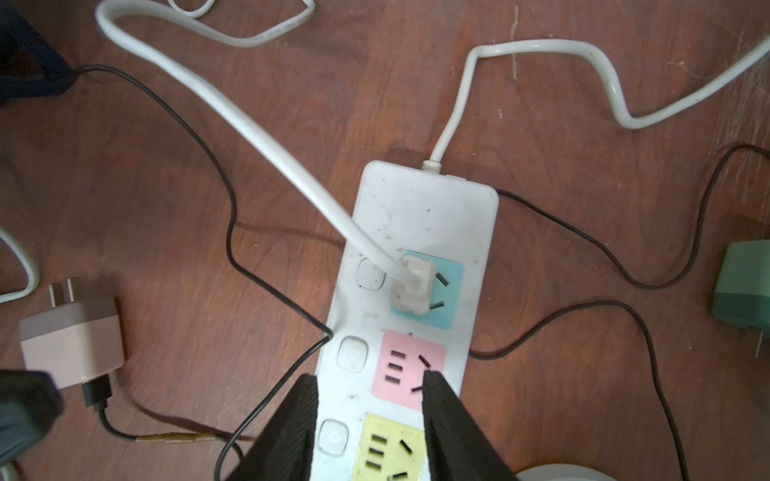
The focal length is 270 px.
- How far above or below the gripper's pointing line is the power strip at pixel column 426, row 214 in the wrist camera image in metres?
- up: 0.032 m
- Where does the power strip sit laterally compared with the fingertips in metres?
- right: 0.026 m
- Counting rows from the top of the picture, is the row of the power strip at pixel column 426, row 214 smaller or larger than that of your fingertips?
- smaller
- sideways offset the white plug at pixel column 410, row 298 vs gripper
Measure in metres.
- right: 0.016 m
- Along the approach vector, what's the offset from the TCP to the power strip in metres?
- about 0.076 m
